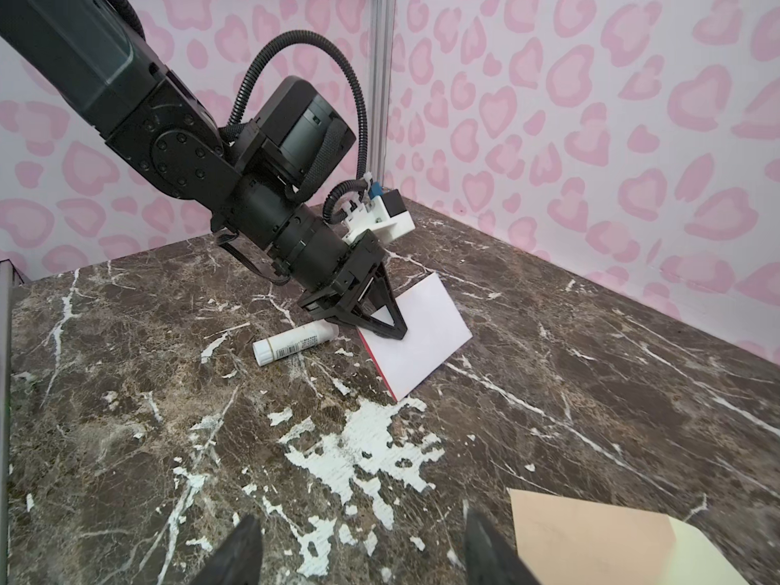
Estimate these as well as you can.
would 600 millimetres of forward travel leave the gripper short of the white glue stick
Write 1 for yes and 0 for no. Answer: 0
In this wrist-cam shot, is the white glue stick on the left or the right side of the fingers? Answer: Left for the white glue stick.
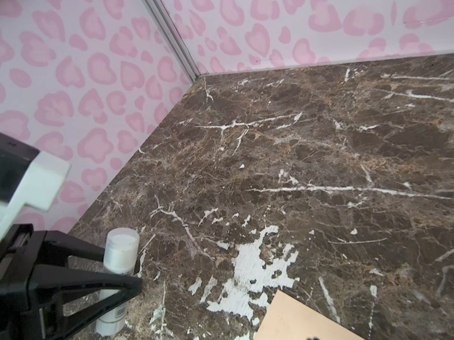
would 300 millimetres of forward travel leave the gripper short of the white glue stick
Write 1 for yes and 0 for no. Answer: 0
In this wrist-cam shot, is the white glue stick on the left or the right side of the fingers? Answer: Left for the white glue stick.
